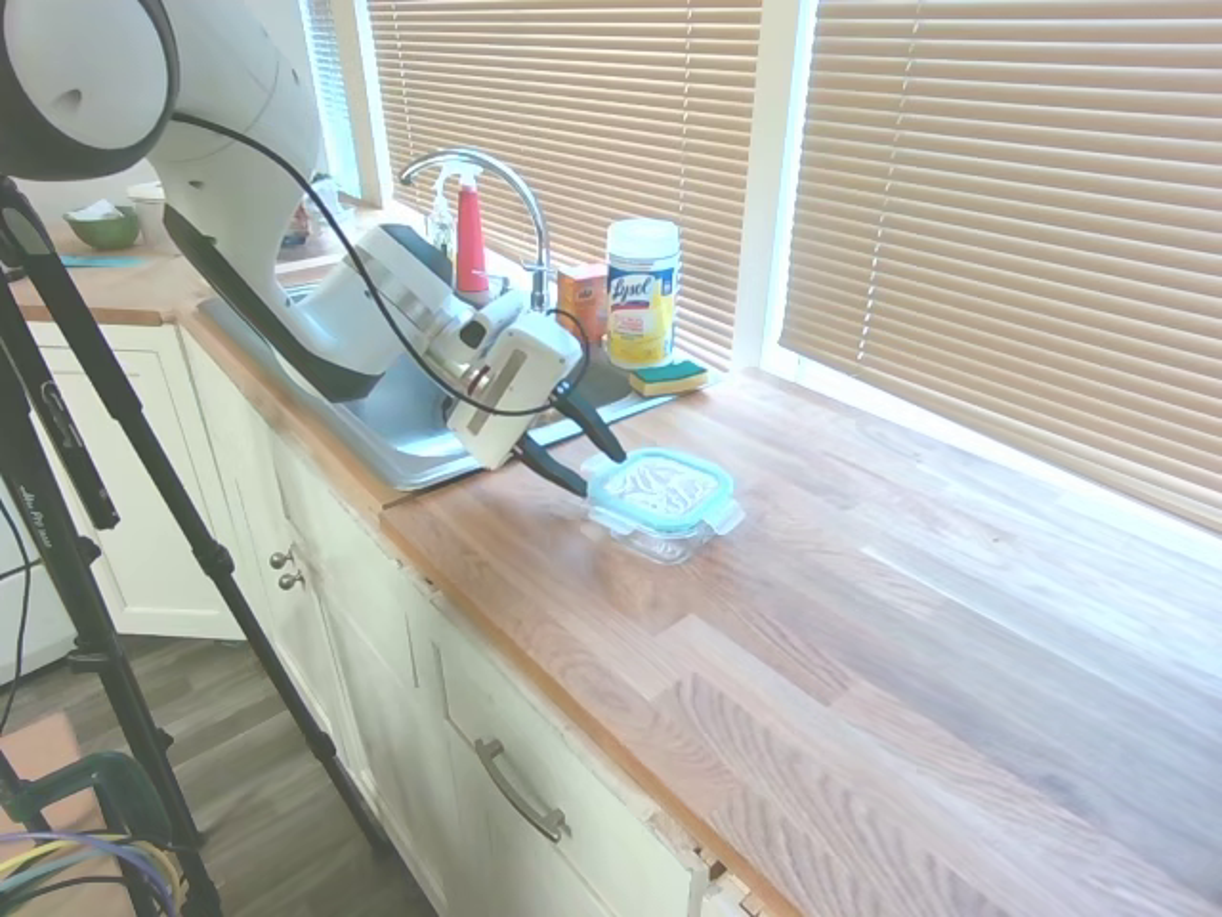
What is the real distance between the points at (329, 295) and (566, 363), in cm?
22.3
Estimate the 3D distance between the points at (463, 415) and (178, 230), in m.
0.359
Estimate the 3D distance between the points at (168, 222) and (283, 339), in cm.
12.3
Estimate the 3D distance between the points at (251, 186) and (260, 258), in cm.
6.6
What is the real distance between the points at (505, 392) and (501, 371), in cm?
2.3
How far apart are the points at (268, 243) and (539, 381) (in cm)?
28.6
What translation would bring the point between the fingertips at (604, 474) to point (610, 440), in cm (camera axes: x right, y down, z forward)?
0.6, -3.6, -3.6
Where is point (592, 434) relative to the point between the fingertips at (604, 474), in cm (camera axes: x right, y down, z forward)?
-1.1, -4.2, -3.8
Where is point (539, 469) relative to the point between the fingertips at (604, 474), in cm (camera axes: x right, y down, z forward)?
-7.2, -0.6, 2.4
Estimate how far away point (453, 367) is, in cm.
76.9
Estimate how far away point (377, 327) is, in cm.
68.1
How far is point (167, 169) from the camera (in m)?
0.479
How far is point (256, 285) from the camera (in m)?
0.567
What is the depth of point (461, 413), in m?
0.834
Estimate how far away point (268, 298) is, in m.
0.584
